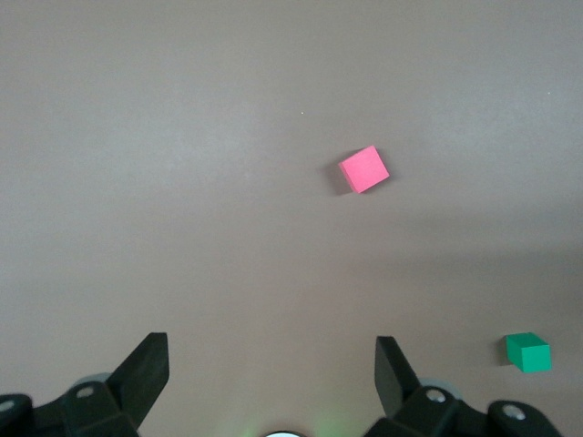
Prompt: Quick one: depth of point [171, 339]?
Response: 70.5 cm

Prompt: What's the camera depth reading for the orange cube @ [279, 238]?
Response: can't see any orange cube

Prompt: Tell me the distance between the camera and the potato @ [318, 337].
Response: not in this picture

Prompt: How distant is the pink cube @ [364, 168] from point [294, 79]?
Response: 20.6 cm

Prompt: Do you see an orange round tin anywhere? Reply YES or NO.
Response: NO

